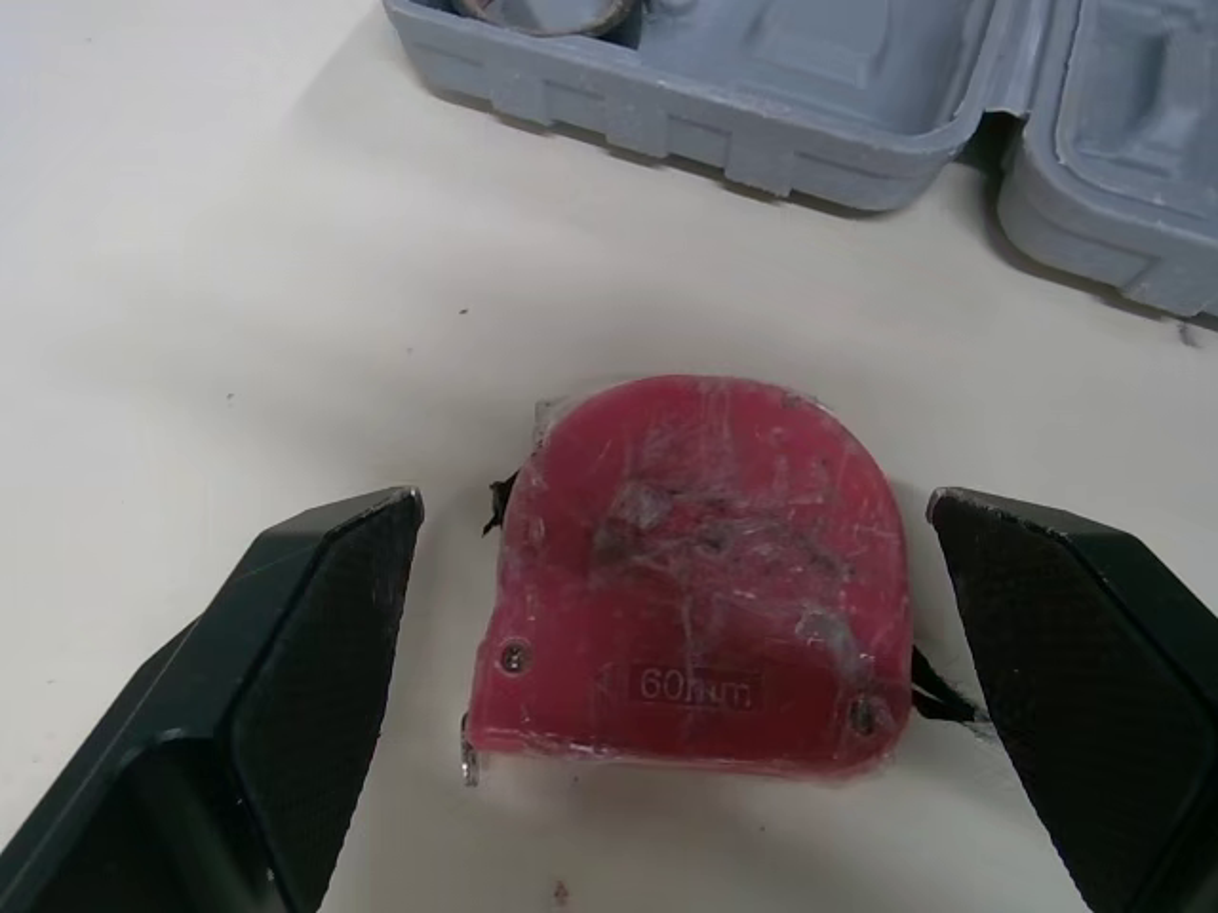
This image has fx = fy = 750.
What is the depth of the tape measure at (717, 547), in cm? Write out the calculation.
True size ≈ 5.2 cm
Edges: (714, 378), (722, 768)
Apparent size = sqrt((722 - 714)^2 + (768 - 378)^2) = 390 px
Distance from the camera = focal length * true size / apparent size = 750 * 5.2 / 390 = 10.0 cm
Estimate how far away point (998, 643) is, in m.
0.08
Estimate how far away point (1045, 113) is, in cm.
12.5
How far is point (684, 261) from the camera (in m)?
0.13
